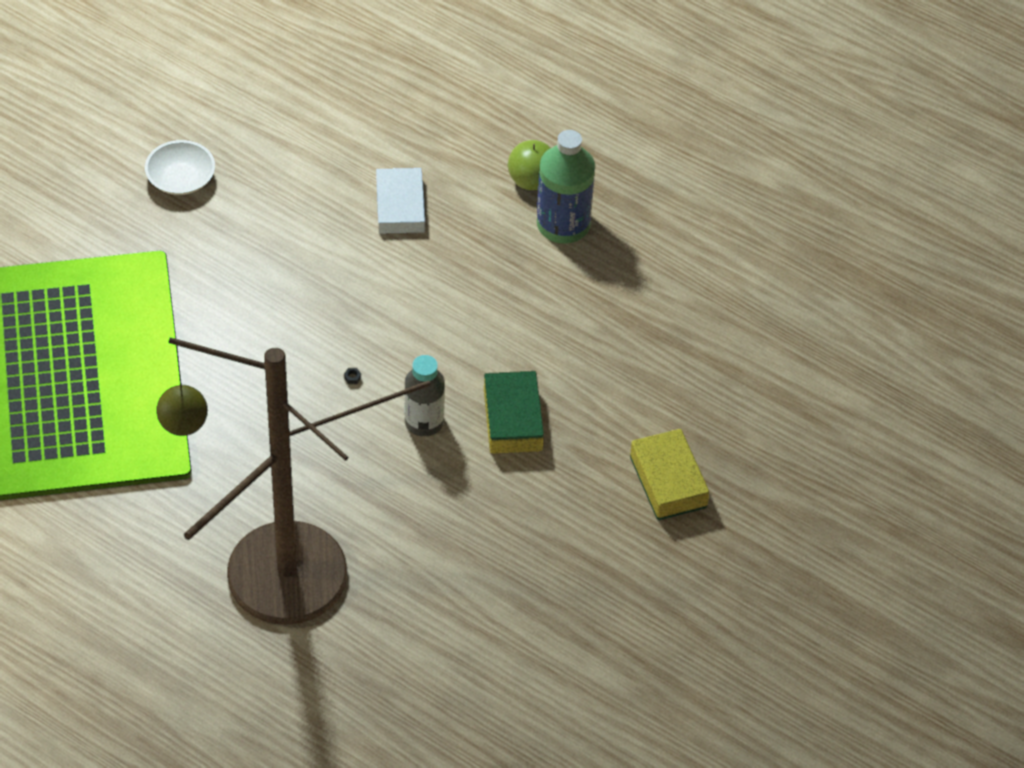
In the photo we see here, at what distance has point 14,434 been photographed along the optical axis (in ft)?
10.826

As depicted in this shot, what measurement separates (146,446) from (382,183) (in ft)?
1.640

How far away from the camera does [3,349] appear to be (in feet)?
11.082

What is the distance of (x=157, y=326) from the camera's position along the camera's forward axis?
3.408 metres

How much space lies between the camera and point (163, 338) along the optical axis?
339.7 cm

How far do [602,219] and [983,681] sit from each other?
807 mm

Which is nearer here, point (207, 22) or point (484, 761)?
point (484, 761)

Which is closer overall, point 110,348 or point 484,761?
point 484,761

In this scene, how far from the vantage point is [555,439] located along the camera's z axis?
10.954ft

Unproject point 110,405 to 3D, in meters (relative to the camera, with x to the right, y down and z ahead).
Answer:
(-0.489, 0.026, 3.332)

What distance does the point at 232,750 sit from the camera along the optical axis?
3.065m

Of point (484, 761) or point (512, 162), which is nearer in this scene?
point (484, 761)

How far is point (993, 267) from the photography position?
352.7 centimetres

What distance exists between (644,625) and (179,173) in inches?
35.32

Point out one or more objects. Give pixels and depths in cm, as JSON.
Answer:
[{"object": "bowl", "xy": [180, 167], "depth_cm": 357.7}, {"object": "sponge", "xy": [513, 412], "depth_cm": 331.9}]

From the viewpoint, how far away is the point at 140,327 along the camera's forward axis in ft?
11.173

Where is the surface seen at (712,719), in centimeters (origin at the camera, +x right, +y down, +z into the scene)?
(22.8, 38.1, 311.0)

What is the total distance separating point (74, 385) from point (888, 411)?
3.287 feet
